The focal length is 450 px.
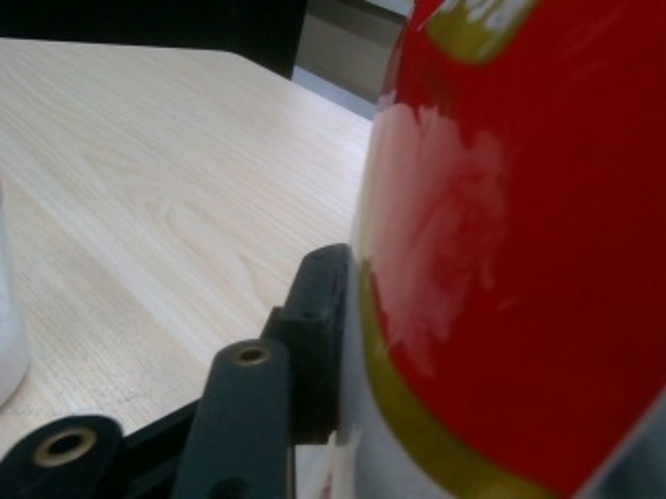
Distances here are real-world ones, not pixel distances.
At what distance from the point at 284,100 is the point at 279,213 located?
289 millimetres

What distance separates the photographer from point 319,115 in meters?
0.563

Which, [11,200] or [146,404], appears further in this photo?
[11,200]

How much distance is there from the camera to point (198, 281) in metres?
0.261

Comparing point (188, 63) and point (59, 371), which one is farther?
point (188, 63)

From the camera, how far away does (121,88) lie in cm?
48.7

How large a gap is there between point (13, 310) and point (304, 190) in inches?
9.45

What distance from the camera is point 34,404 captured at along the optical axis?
182 mm

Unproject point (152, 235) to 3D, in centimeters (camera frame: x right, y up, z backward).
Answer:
(-11.0, 0.8, -28.8)

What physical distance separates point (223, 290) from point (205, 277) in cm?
1.5

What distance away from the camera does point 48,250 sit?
0.258m

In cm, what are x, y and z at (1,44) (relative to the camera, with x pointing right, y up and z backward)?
(-35.1, 21.8, -51.1)

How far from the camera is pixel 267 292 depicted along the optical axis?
0.264 m

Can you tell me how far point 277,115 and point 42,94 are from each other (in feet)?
0.725

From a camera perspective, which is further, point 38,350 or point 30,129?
point 30,129

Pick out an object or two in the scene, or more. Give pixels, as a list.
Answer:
- pouch (606, 240)

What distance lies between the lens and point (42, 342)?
206mm

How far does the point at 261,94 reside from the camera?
1.908 ft
